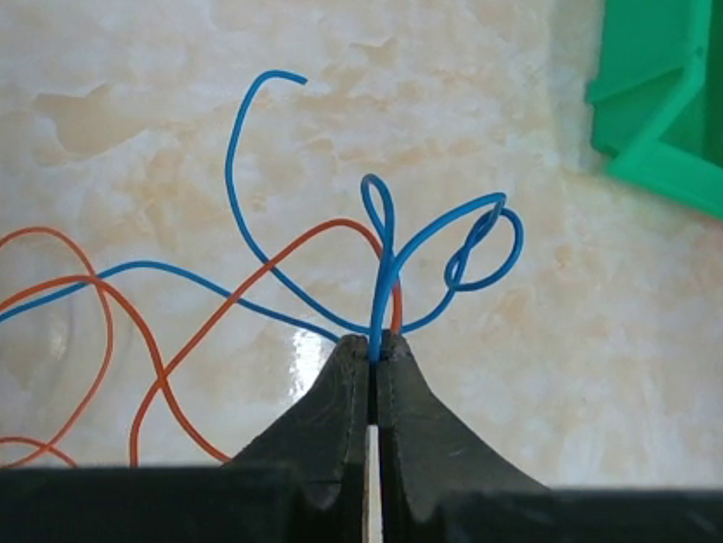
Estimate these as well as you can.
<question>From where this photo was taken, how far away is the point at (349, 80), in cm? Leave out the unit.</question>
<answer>33.9</answer>
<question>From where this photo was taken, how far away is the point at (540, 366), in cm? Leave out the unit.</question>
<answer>37.6</answer>
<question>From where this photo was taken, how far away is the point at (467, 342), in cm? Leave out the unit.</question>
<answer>35.6</answer>
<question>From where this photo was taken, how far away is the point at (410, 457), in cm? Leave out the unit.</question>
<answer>8.2</answer>
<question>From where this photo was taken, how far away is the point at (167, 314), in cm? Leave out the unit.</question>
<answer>28.7</answer>
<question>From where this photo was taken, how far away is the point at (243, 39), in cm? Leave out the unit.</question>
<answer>31.5</answer>
